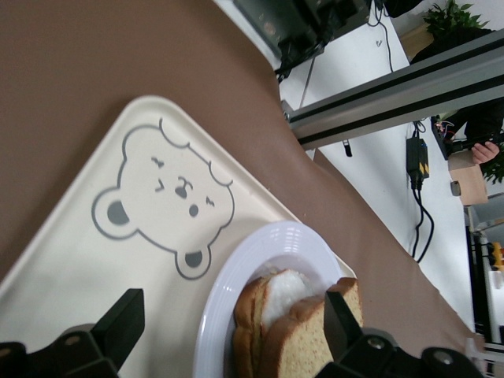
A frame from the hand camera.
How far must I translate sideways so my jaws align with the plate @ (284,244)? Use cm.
Just about 3.8 cm right.
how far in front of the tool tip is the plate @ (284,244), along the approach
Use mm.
123 mm from the fingertips.
